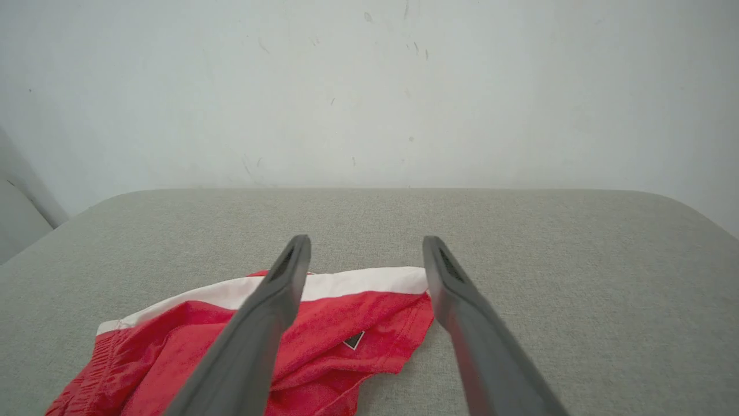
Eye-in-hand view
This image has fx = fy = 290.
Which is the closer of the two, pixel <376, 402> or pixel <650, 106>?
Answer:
pixel <376, 402>
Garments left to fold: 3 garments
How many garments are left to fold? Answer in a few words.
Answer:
3 garments
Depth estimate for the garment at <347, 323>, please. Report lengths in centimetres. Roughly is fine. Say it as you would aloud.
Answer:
twenty-two centimetres
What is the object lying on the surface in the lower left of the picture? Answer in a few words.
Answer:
A red and white garment
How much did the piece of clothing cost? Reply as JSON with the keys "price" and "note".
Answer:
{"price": null, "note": "The photo doesn't show what the clothing cost."}
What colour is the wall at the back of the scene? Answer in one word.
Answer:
White
